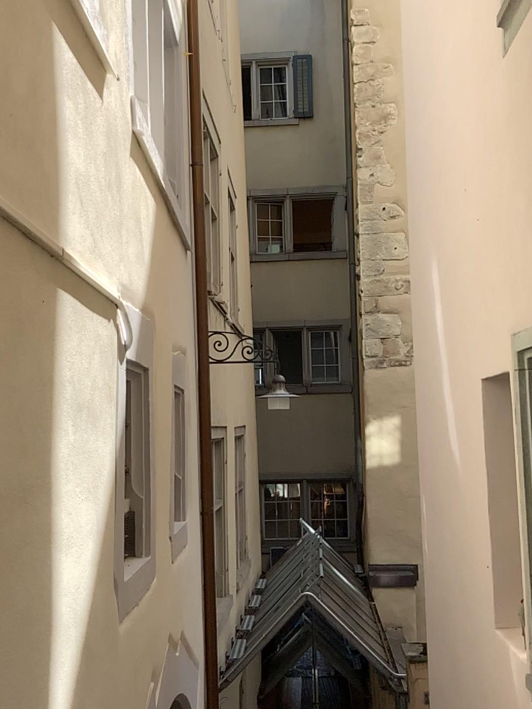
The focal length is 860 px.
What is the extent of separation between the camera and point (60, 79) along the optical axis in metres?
2.81

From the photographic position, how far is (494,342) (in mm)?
3876

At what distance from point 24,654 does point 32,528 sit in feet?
1.08

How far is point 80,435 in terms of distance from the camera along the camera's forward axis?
3003mm

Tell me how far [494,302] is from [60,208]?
2040mm

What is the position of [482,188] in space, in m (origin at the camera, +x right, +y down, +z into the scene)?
(1.00, -0.77, 4.01)

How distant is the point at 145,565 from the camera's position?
4236 mm

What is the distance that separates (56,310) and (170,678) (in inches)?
105

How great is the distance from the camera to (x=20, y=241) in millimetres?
2293

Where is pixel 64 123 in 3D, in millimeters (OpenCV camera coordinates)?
(-662, -759, 2844)

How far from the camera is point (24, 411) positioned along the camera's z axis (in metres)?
2.31

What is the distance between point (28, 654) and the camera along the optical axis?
2.33m

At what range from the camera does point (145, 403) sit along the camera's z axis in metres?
4.56

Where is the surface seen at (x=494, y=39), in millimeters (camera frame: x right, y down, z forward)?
(963, -1332, 3648)

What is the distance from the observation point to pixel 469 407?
4661mm
